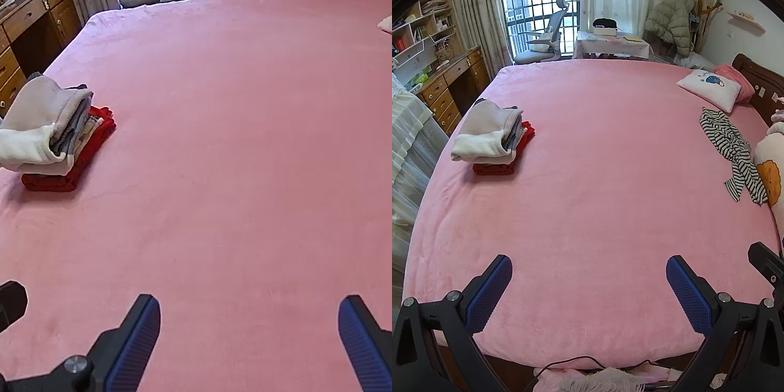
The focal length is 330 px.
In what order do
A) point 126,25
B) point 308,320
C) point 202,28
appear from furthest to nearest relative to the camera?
point 126,25 > point 202,28 > point 308,320

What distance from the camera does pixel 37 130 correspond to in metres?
0.649

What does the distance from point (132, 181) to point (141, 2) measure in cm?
165.4

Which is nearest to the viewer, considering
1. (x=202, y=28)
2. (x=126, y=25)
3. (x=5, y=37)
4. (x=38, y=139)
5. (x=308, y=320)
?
(x=308, y=320)

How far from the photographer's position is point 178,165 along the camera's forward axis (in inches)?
26.82

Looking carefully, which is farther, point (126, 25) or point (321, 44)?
point (126, 25)

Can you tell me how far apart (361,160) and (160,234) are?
43.3cm

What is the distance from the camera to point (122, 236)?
602 millimetres

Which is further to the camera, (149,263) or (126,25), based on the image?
(126,25)

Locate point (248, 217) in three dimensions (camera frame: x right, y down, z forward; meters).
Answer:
(0.095, 0.040, 0.579)

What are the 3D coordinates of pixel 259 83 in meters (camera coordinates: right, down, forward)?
(0.161, -0.300, 0.813)

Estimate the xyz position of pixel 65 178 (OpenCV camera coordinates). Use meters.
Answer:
(-0.297, -0.043, 0.693)

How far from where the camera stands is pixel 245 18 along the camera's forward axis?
108.8cm

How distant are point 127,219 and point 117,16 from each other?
1.146 meters

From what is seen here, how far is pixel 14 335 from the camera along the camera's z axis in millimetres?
510

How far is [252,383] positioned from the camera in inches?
16.14

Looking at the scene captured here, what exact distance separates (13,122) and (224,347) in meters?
0.668

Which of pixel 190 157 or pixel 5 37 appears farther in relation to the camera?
pixel 5 37

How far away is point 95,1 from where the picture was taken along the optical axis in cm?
208.5

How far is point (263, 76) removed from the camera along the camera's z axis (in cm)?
83.1

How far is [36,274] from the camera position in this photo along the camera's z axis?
585 millimetres

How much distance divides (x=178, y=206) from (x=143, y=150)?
0.187 metres

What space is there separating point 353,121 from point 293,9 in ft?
2.325
